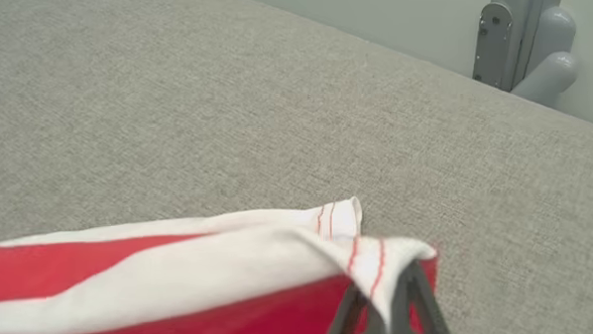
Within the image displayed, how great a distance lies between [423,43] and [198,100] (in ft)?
1.413

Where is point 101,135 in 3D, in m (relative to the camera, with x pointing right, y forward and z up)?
(-0.096, 0.267, 0.014)

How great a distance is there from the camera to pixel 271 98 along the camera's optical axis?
279 mm

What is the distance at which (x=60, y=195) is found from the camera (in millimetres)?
243

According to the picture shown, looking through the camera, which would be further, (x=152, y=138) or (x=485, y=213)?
(x=152, y=138)

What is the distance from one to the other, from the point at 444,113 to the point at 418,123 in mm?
18

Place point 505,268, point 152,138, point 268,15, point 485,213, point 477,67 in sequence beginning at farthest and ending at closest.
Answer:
point 477,67 > point 268,15 > point 152,138 > point 485,213 > point 505,268

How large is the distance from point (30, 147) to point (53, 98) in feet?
0.123

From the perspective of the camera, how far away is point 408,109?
0.268 meters

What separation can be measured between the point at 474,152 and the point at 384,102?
0.058 meters

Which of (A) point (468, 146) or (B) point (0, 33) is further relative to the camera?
(B) point (0, 33)

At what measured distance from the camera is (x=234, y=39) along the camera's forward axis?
0.323 meters

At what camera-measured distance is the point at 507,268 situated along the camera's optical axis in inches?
7.47

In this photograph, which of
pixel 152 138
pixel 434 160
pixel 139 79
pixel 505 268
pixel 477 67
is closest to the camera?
pixel 505 268

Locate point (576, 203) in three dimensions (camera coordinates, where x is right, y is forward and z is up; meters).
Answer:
(0.127, 0.211, -0.016)

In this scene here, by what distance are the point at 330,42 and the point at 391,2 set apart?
0.347 meters

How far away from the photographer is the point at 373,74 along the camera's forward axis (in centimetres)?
29.3

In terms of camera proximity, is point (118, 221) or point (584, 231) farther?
point (118, 221)

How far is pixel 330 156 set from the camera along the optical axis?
24.3cm

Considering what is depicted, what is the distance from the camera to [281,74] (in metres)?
0.294

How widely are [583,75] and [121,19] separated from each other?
0.469m

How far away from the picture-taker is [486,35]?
56.7cm

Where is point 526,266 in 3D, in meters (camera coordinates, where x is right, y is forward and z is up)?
(0.094, 0.189, -0.040)
